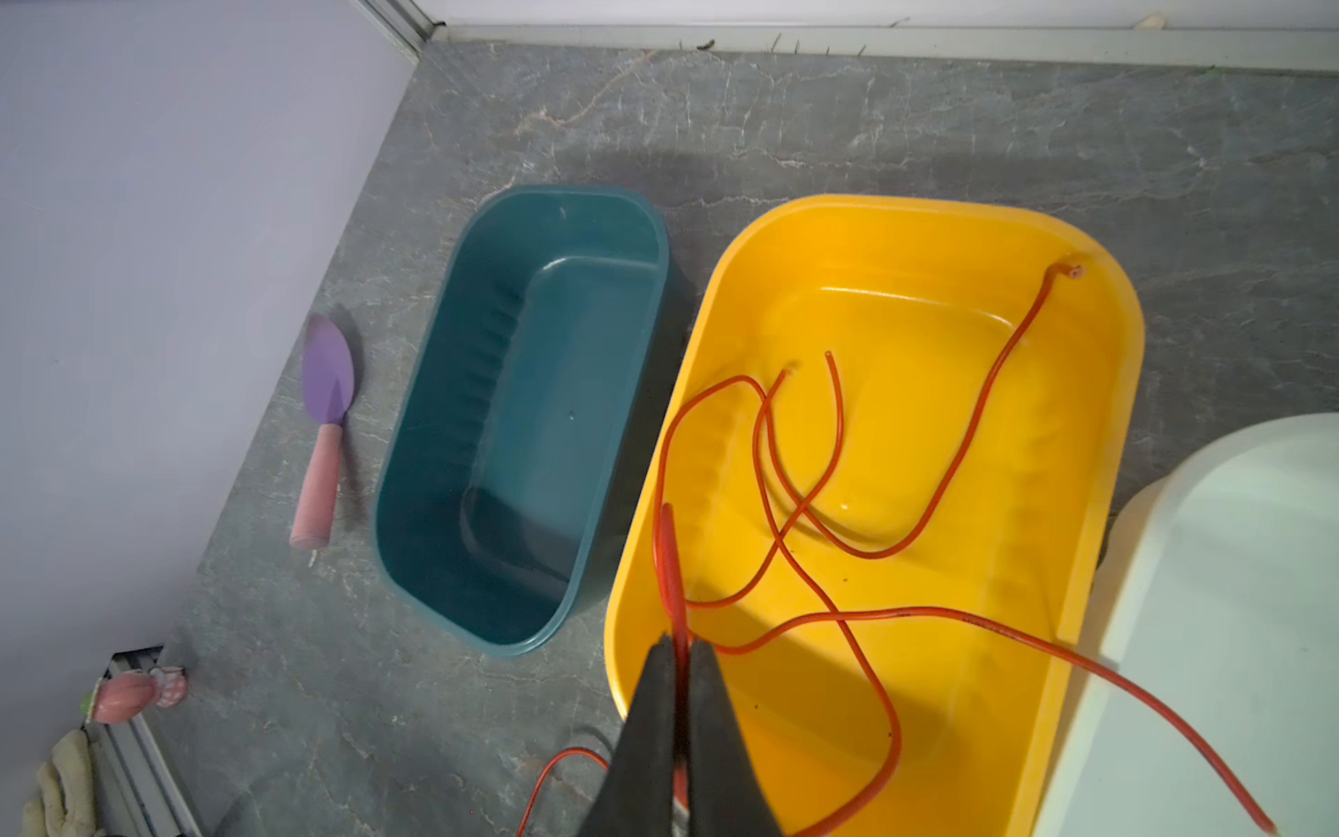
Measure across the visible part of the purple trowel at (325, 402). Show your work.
True size: about 19.8 cm
Opposite edges: (316, 548), (331, 322)
Size in the image = sqrt((331 - 316)^2 + (548 - 322)^2) = 226 px
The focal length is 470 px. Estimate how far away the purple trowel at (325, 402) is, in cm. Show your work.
Depth = focal length * true size / size in the image = 470 * 19.8 / 226 = 41.2 cm
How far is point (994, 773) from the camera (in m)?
0.165
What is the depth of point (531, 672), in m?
0.302
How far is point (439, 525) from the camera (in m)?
0.324
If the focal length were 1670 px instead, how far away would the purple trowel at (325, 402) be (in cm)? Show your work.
Depth = focal length * true size / size in the image = 1670 * 19.8 / 226 = 146.3 cm
